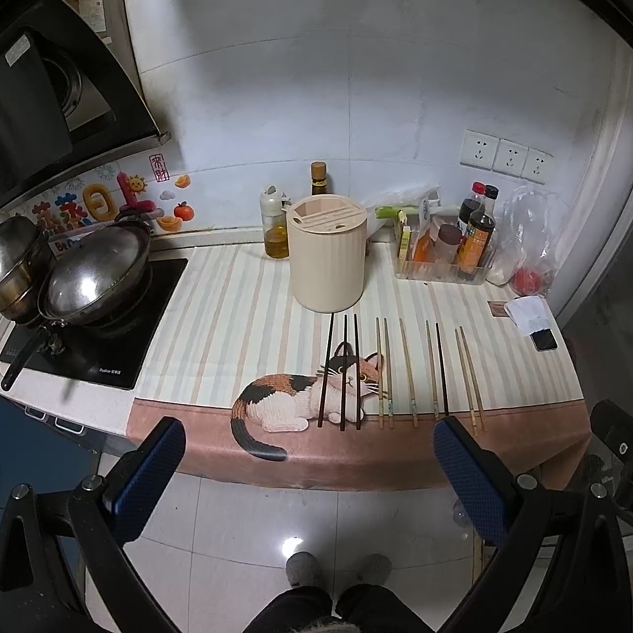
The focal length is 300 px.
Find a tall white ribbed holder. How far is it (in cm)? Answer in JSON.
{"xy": [326, 227], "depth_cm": 47.1}
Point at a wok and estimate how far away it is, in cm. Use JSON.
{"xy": [99, 273], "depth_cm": 53.7}
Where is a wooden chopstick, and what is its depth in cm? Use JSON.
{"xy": [475, 383], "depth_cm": 50.0}
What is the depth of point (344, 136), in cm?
54.1
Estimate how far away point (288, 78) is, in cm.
43.5
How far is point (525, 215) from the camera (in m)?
0.496
